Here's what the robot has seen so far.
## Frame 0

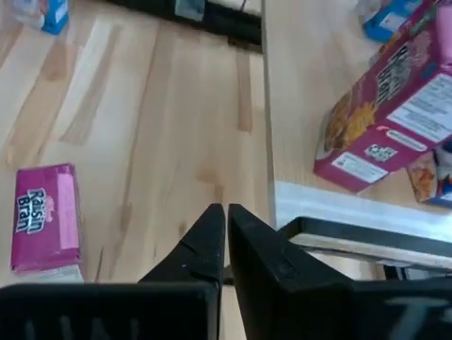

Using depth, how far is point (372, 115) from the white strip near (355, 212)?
Roughly 84 millimetres
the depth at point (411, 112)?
Roughly 191 millimetres
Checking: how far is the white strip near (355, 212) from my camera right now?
Roughly 256 millimetres
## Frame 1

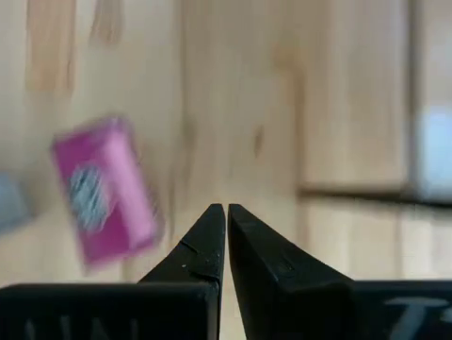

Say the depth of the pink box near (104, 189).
Roughly 152 millimetres
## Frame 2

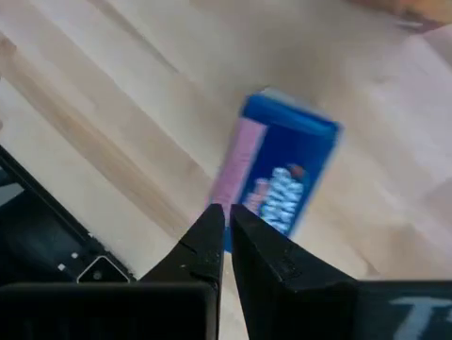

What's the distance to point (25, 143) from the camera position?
Roughly 292 millimetres
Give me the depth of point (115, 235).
Roughly 306 millimetres
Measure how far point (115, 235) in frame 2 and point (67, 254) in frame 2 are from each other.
Roughly 64 millimetres
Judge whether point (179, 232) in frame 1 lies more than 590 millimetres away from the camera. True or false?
False
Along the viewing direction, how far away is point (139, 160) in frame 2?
Roughly 275 millimetres
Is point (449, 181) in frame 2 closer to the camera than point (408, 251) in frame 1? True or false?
True
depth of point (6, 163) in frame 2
Roughly 301 millimetres
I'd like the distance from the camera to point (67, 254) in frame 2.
Roughly 317 millimetres
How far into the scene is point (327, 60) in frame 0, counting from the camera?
Roughly 353 millimetres
